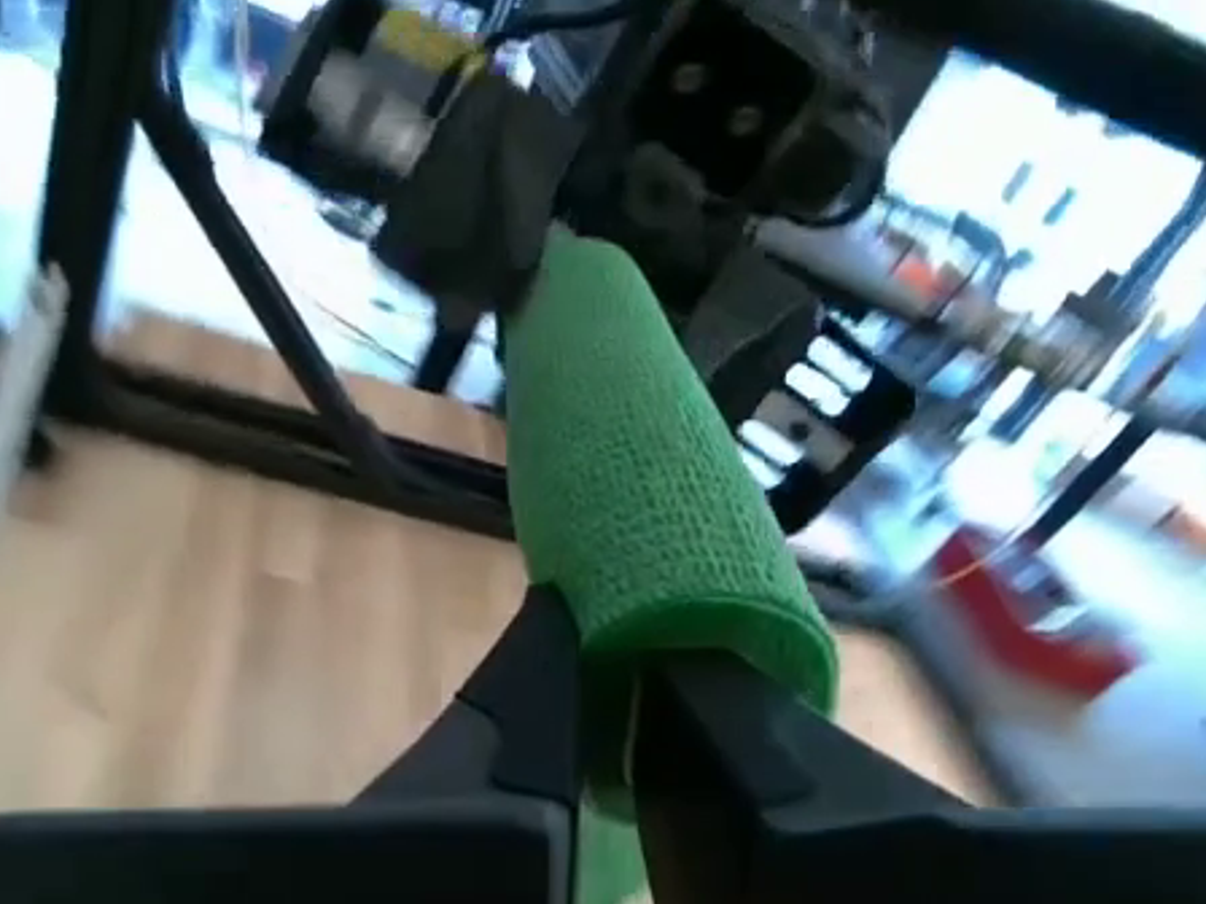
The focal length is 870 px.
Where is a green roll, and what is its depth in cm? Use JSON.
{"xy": [652, 539], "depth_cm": 9.7}
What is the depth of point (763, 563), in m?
0.094
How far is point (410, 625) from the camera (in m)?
0.552
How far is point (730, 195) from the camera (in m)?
0.231
